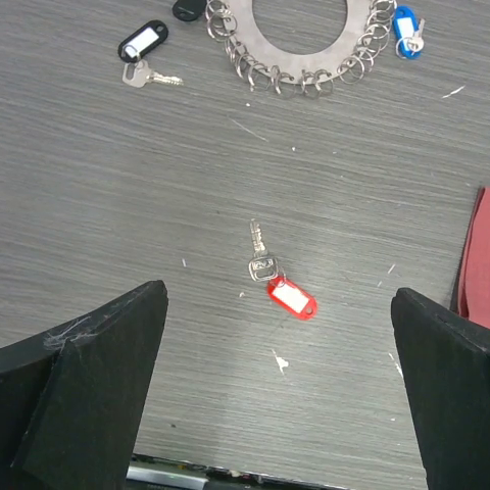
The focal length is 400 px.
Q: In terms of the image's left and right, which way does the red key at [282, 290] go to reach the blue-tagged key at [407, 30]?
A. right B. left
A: A
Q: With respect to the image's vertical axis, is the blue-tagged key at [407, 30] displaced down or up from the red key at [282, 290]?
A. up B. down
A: A
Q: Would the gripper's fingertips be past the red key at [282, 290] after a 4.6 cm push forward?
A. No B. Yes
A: A
